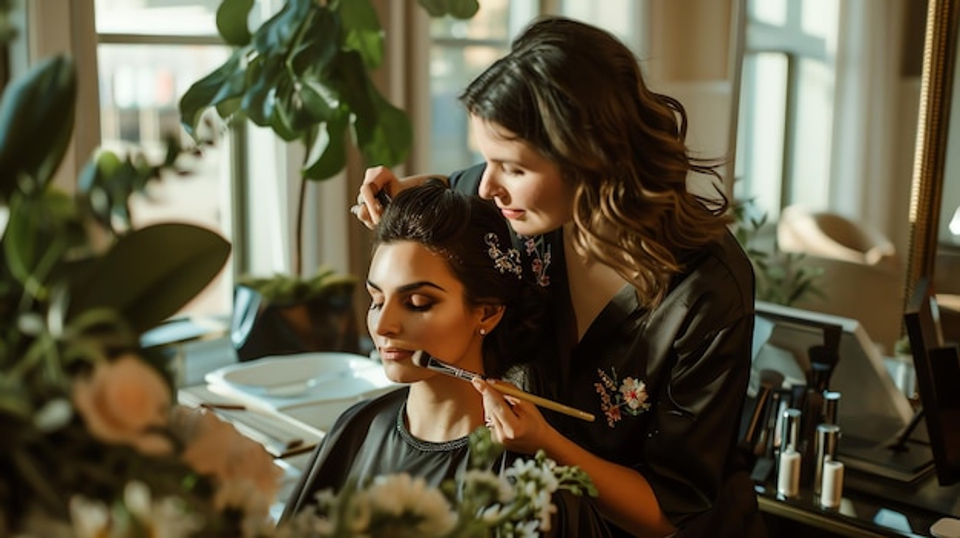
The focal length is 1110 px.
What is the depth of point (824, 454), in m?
1.707
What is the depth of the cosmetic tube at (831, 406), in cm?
176.7
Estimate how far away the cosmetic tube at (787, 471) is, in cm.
172.8
